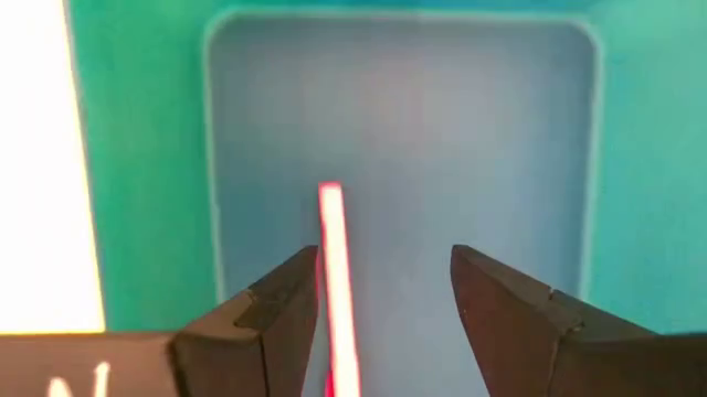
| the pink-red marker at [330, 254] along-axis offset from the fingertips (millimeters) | 35 |
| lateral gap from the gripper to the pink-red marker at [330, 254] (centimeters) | left: 2.1 |
